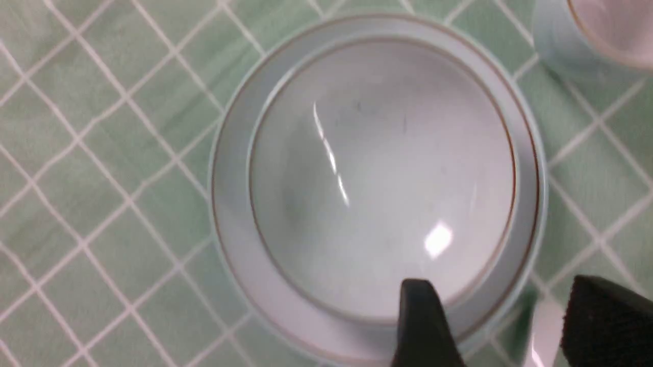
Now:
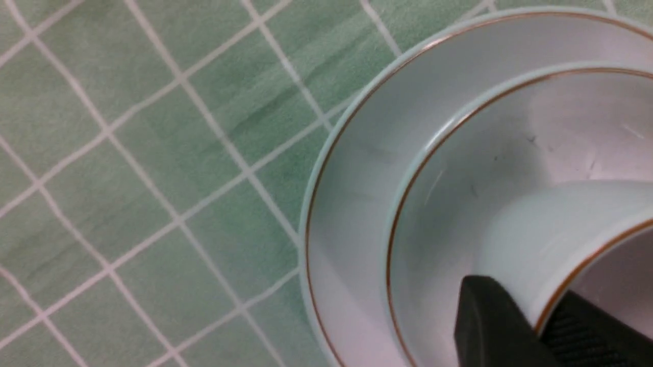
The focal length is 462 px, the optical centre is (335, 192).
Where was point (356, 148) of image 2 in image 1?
[243, 127]
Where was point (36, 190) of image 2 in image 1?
[31, 187]
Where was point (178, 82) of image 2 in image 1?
[124, 99]
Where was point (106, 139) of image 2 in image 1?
[77, 145]
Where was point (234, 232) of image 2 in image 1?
[169, 205]
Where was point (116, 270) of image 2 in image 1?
[88, 244]
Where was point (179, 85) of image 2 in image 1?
[125, 101]
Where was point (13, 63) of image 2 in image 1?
[14, 100]
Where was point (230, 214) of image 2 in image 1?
[165, 192]
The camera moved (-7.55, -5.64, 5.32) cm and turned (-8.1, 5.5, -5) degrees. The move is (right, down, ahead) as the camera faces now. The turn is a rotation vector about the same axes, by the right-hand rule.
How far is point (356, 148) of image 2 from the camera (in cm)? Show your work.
Same point in image 1: (243, 127)
Lens distortion: small
Without the rotation = (243, 127) rotated by (8.1, -5.5, 5) degrees = (201, 46)
Parallax in x = 201 - 356 = -155 px
Pixels from centre = 201 - 335 = -134 px
Depth = (focal length * move right - pixels from centre * move ahead) / parallax = (462 * (-7.55) - (-134) * 5.32) / (-155) = (-3488.1 - (-712.88)) / (-155) = -2775.22 / (-155) = 17.9 cm
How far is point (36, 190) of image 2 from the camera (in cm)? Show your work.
Same point in image 1: (31, 187)
Lens distortion: small
Without the rotation = (31, 187) rotated by (8.1, -5.5, 5) degrees = (-38, 87)
Parallax in y = 87 - 190 = -103 px
Pixels from centre = 87 - 192 = -105 px
Depth = (focal length * move down - pixels from centre * move ahead) / parallax = (462 * (-5.64) - (-105) * 5.32) / (-103) = (-2605.68 - (-558.6)) / (-103) = -2047.08 / (-103) = 19.9 cm
